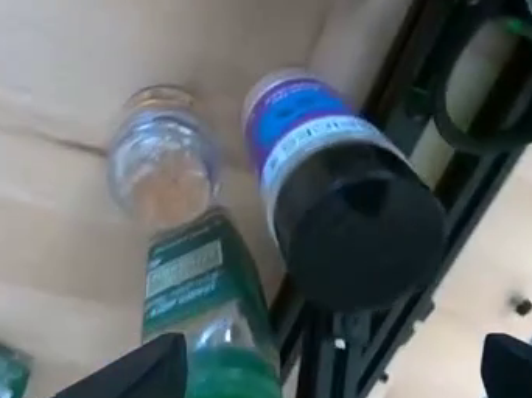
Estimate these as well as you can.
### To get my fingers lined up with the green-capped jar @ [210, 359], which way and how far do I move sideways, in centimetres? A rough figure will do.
Left by 4 cm

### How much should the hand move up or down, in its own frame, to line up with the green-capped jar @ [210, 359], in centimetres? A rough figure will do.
Down by 4 cm

